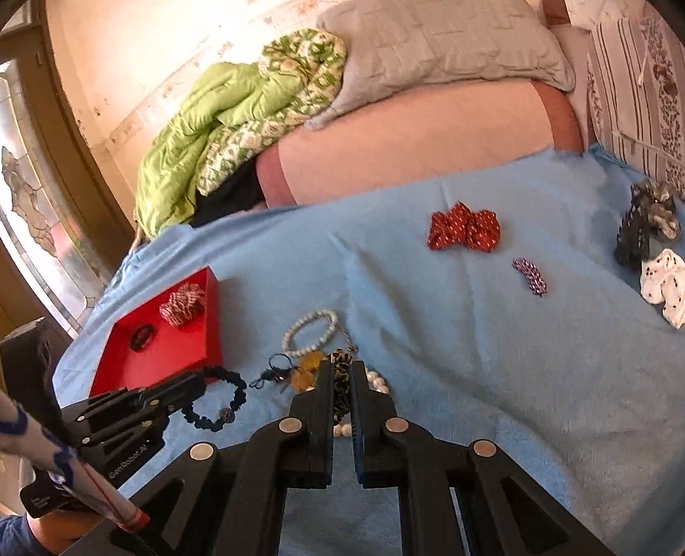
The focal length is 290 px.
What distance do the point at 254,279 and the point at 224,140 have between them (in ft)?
1.627

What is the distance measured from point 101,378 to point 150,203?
59.2 cm

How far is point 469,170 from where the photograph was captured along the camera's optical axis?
1.742ft

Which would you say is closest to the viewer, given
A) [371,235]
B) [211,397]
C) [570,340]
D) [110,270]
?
[570,340]

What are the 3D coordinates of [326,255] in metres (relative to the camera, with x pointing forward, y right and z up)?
(0.413, -0.024, 0.033)

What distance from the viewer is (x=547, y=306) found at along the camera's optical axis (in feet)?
0.697

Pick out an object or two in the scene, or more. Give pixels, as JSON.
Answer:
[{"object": "hanging ring", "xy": [223, 404]}, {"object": "leopard-print bracelet", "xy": [342, 369]}]

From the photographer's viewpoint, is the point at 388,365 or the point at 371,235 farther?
the point at 371,235

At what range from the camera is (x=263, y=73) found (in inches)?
21.74

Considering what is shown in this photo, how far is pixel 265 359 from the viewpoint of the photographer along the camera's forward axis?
283mm

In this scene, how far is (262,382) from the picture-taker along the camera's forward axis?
0.257 meters

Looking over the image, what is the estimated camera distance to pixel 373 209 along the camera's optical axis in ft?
1.611

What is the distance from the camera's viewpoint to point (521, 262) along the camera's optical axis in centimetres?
26.2

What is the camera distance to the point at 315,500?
0.149 m

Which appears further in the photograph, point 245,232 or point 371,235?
point 245,232

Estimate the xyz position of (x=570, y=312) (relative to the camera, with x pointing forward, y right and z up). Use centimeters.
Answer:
(19.5, 20.6, -2.7)

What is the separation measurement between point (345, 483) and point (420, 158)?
578 millimetres

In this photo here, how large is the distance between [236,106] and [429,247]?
62.9 centimetres
